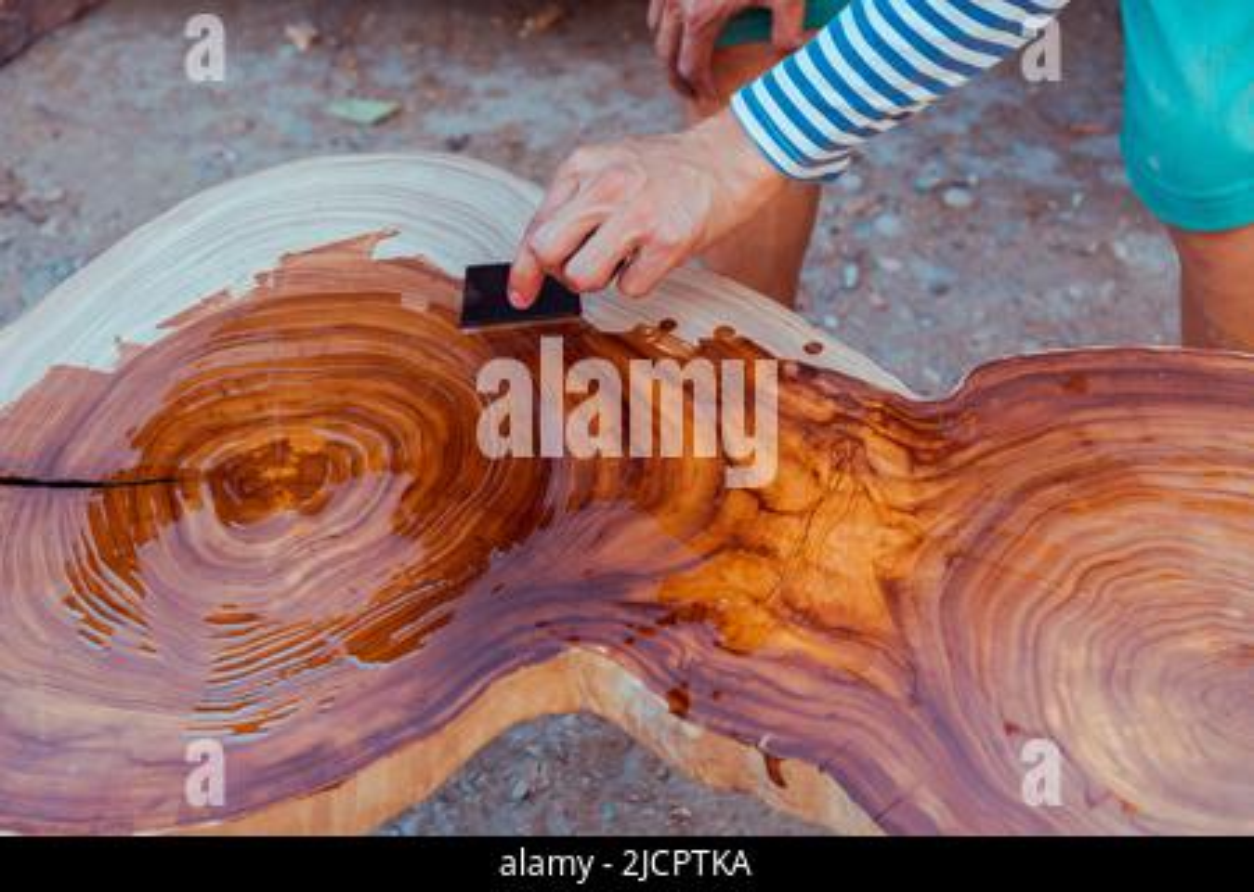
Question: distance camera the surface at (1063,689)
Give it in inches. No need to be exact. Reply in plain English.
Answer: Relative to the camera, the surface at (1063,689) sits at a depth of 43 in.

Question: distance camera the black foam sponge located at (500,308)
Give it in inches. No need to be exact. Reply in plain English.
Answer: Relative to the camera, the black foam sponge located at (500,308) sits at a depth of 49 in.

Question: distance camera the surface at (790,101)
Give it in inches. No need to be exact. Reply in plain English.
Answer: Relative to the camera, the surface at (790,101) sits at a depth of 47 in.

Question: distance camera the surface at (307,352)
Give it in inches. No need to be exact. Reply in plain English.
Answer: Relative to the camera, the surface at (307,352) sits at a depth of 49 in.

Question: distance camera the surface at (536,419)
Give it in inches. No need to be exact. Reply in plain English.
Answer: Relative to the camera, the surface at (536,419) sits at a depth of 47 in.

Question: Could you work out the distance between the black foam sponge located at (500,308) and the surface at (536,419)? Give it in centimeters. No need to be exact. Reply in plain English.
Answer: Measured point to point, the black foam sponge located at (500,308) and the surface at (536,419) are 9 cm apart.

